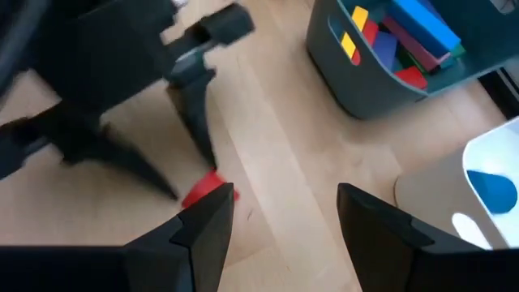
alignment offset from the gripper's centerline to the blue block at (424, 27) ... 14.6 cm to the right, then 7.6 cm up
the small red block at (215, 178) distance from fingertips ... 11.1 cm
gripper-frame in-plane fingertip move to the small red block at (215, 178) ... 4.7 cm to the left, then 4.1 cm down
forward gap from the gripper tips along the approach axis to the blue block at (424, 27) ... 17.7 cm
